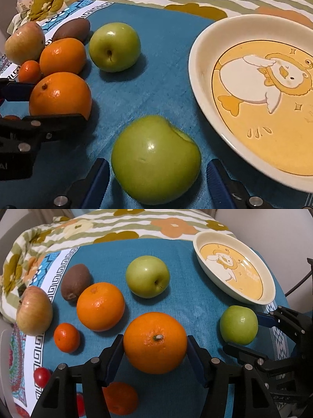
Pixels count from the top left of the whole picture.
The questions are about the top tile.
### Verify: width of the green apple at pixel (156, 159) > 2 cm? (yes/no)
yes

